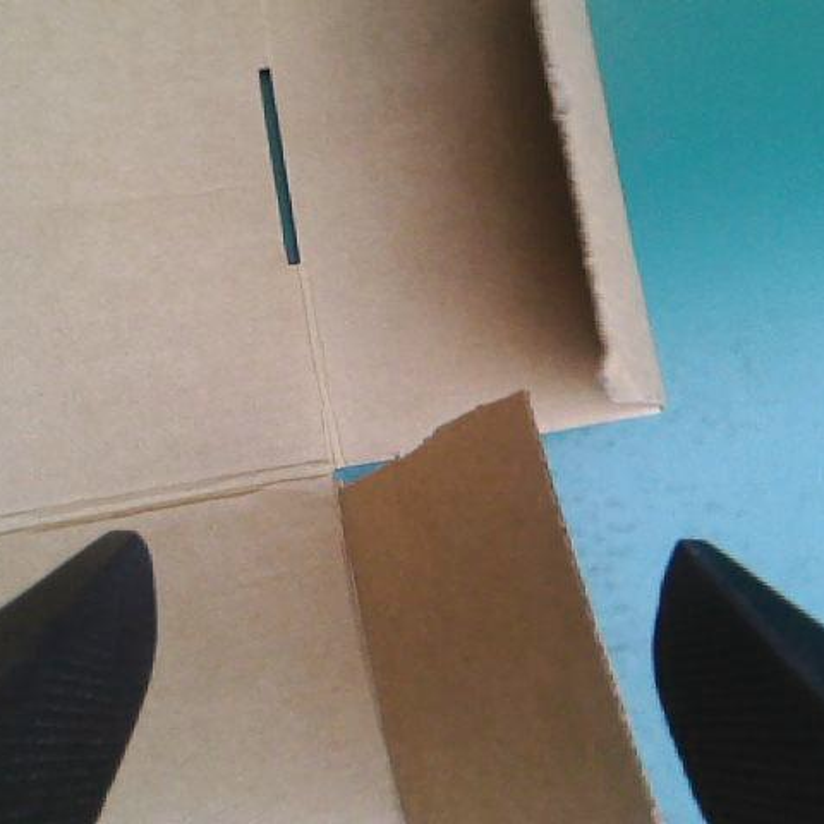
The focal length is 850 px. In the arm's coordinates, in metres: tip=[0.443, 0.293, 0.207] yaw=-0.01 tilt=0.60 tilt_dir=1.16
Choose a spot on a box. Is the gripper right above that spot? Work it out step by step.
Box: at (191, 256)
Going straight down, the gripper lands at: (291, 562)
Gap right in the picture ~ -0.032 m
Gap up in the picture ~ 0.083 m
Picture right, in the arm's axes = (cos(yaw), sin(yaw)) = (cos(-0.01), sin(-0.01)) = (1.000, -0.010)
Picture up, in the arm's axes = (-sin(yaw), cos(yaw)) = (0.010, 1.000)
Move = gap right * picture right + gap up * picture up = -0.032 * (1.000, -0.010) + 0.083 * (0.010, 1.000) = (-0.031, 0.083) m
Goal = tip + move = (0.443, 0.293) + (-0.031, 0.083) = (0.412, 0.376) m
Distance to move = sqrt((-0.031)**2 + 0.083**2) = 0.089 m
Lined up (within 0.02 m)? 0.089 >= 0.02, so no
